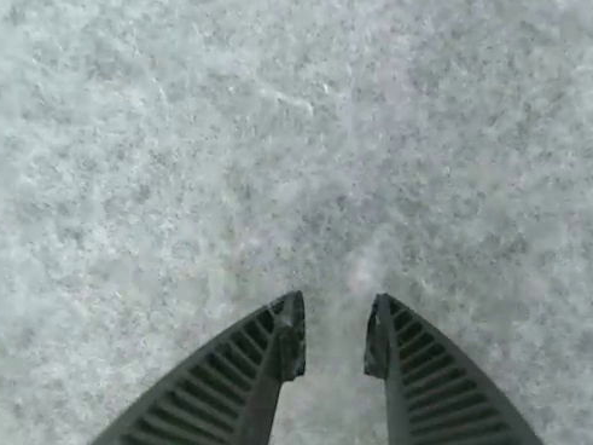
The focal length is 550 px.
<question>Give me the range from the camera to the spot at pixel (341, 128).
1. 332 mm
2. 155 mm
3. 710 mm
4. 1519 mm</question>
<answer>2</answer>
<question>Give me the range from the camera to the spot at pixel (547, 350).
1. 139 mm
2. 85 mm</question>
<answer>1</answer>
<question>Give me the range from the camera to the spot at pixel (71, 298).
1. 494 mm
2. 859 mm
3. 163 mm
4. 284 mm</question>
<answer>3</answer>
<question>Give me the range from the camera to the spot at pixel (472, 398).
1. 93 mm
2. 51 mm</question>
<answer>1</answer>
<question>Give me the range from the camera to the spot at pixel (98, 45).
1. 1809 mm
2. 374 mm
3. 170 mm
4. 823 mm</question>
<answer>3</answer>
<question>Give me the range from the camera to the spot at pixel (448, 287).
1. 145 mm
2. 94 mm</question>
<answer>1</answer>
